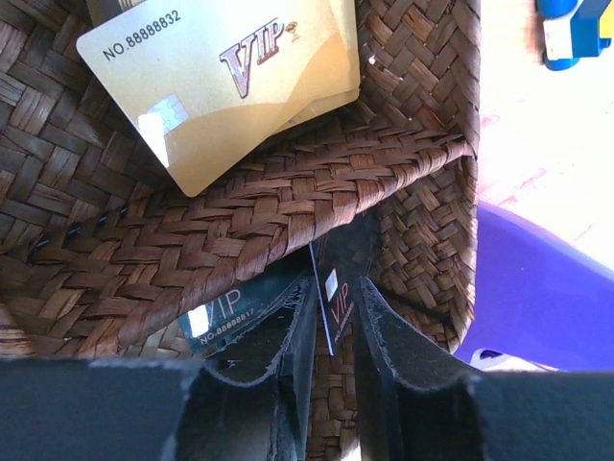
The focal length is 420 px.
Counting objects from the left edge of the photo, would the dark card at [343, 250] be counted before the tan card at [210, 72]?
no
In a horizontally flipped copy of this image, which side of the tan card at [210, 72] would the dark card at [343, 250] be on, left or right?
left
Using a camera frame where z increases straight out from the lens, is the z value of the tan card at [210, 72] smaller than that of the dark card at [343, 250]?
yes
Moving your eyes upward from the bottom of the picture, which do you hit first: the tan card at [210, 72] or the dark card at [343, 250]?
the dark card
